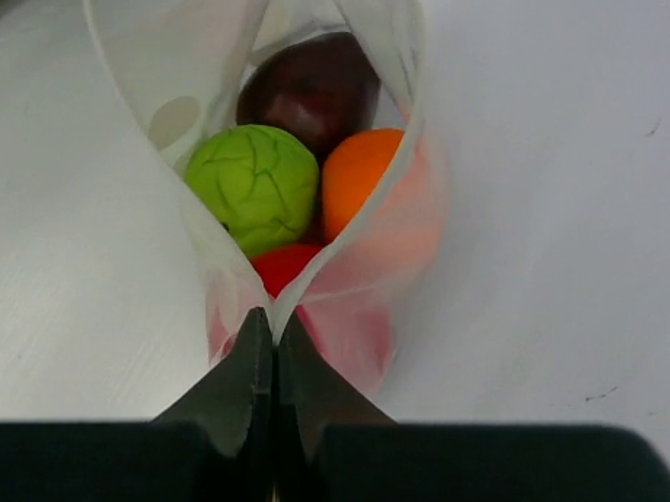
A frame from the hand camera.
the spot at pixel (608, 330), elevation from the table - 0.0 cm
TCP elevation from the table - 21.6 cm
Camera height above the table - 36.6 cm
